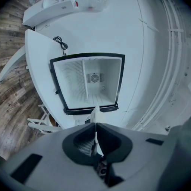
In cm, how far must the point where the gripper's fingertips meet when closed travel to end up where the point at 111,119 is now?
193.1

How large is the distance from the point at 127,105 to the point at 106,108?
1.36 meters

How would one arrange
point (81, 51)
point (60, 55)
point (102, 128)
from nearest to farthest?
point (102, 128)
point (60, 55)
point (81, 51)

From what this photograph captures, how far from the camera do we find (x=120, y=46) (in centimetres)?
72.8

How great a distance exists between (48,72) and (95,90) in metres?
0.46

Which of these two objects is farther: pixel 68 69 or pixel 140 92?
pixel 140 92

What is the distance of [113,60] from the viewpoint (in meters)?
0.38

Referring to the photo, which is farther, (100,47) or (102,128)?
(100,47)

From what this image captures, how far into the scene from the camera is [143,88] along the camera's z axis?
124.6 cm

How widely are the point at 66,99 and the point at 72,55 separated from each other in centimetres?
31.3

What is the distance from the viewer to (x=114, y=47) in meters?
0.69

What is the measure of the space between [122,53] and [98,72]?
0.73 metres

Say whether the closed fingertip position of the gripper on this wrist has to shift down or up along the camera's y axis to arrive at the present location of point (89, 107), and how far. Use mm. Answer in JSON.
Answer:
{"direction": "down", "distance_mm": 48}

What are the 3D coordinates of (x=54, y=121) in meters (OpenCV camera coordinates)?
(-0.529, 0.333, 0.592)

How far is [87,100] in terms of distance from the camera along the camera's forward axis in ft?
1.72

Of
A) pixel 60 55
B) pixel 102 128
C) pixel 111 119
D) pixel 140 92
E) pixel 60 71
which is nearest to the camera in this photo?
pixel 102 128

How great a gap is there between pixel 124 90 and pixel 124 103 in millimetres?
435

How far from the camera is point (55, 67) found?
0.28 meters

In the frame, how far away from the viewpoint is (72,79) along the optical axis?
527mm

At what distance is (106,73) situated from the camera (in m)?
0.54

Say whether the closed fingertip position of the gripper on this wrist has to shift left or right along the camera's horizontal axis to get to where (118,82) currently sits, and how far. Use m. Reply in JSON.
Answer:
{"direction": "right", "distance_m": 0.154}

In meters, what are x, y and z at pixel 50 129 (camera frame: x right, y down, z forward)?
(-0.506, 0.381, 0.478)

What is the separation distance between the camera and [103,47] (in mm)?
576

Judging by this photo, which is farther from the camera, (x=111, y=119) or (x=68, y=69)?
(x=111, y=119)

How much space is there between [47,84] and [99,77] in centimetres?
44.1

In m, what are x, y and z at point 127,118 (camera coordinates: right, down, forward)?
(1.222, 0.882, 1.930)

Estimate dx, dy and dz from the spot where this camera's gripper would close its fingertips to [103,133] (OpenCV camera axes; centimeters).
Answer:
(0.3, 1.0, -2.7)
